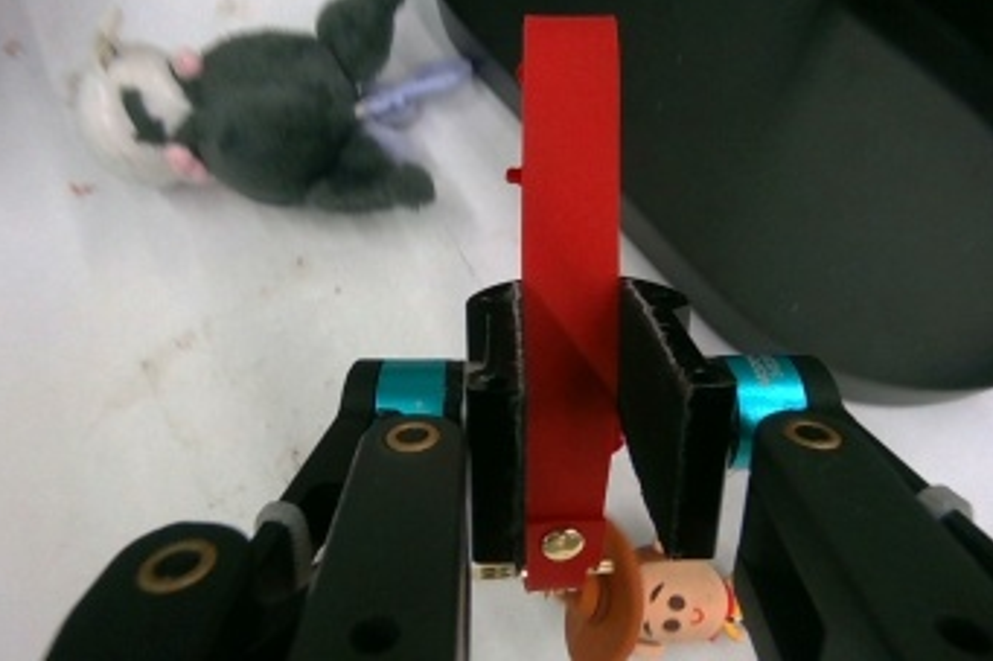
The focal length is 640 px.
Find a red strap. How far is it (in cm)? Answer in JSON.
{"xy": [569, 179], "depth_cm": 10.0}
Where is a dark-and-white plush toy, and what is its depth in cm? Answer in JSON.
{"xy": [243, 115], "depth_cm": 21.0}
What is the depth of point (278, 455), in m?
0.223
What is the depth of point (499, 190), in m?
0.246
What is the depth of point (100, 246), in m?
0.261
